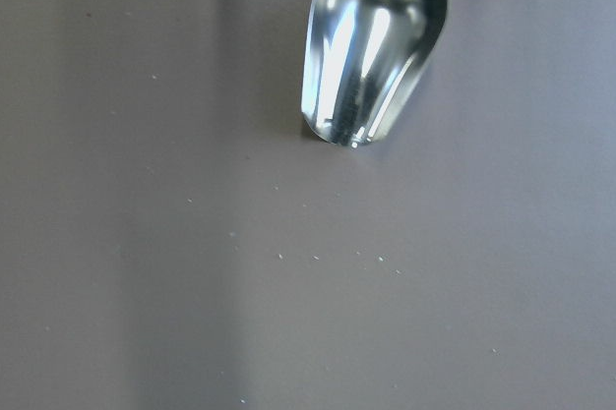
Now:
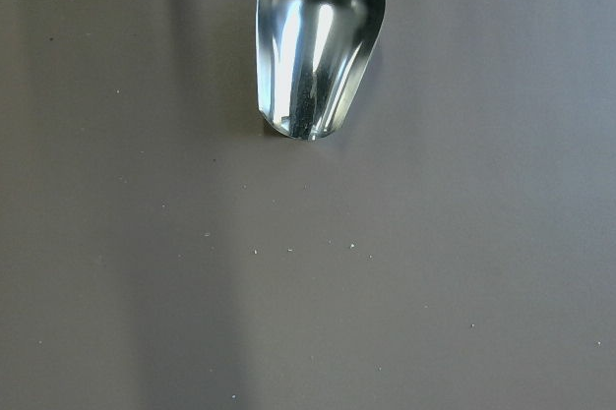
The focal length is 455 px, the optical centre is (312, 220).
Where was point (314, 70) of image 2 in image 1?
[363, 75]
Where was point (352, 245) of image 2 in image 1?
[380, 258]
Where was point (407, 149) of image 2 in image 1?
[447, 167]
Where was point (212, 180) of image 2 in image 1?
[243, 178]
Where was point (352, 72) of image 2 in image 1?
[403, 82]
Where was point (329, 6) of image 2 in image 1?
[386, 11]
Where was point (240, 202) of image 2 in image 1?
[271, 203]
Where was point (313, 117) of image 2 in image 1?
[354, 123]
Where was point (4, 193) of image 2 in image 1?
[26, 170]
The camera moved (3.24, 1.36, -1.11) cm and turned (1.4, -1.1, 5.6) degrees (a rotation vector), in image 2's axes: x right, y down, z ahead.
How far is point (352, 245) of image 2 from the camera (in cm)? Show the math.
Same point in image 1: (380, 258)
Lens distortion: small
Corrected for the turn = (380, 258) rotated by (-1.4, 1.1, -5.6) degrees = (393, 262)
Parallax in x = 393 − 352 = 41 px
Pixels from centre = 393 − 312 = 81 px
Depth = (focal length × move right − pixels from centre × move ahead) ÷ parallax = (455 × 3.24 − 81 × (-1.11)) ÷ 41 = (1474.2 − (-89.91)) ÷ 41 = 1564.11 ÷ 41 = 38.1 cm
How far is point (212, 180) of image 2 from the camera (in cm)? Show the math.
Same point in image 1: (243, 178)
Lens distortion: small
Corrected for the turn = (243, 178) rotated by (-1.4, 1.1, -5.6) degrees = (249, 196)
Parallax in x = 249 − 212 = 37 px
Pixels from centre = 249 − 312 = -63 px
Depth = (focal length × move right − pixels from centre × move ahead) ÷ parallax = (455 × 3.24 − (-63) × (-1.11)) ÷ 37 = (1474.2 − 69.93) ÷ 37 = 1404.27 ÷ 37 = 38.0 cm
